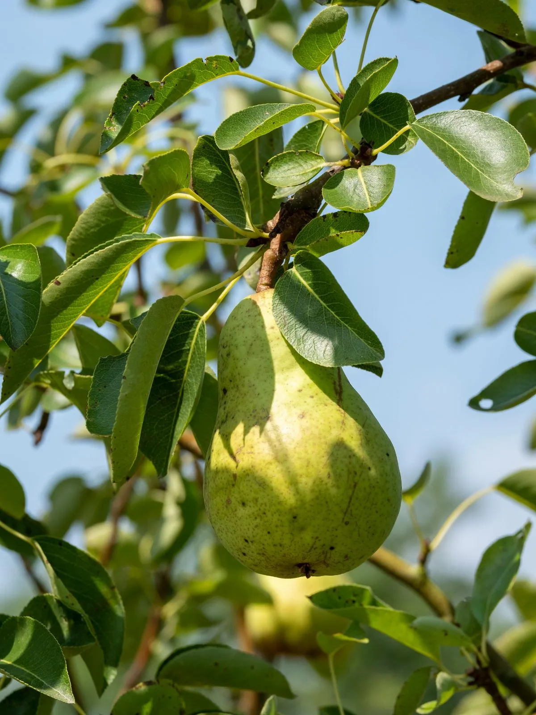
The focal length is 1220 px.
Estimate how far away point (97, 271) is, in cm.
43.2
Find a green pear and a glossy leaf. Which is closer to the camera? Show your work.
Green pear: at (294, 457), depth ≈ 41.1 cm
Glossy leaf: at (89, 596), depth ≈ 50.2 cm
Comparison: 41.1 < 50.2
Closer: green pear
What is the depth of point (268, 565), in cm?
42.4
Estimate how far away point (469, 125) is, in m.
0.44
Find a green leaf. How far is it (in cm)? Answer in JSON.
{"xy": [139, 382], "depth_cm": 41.7}
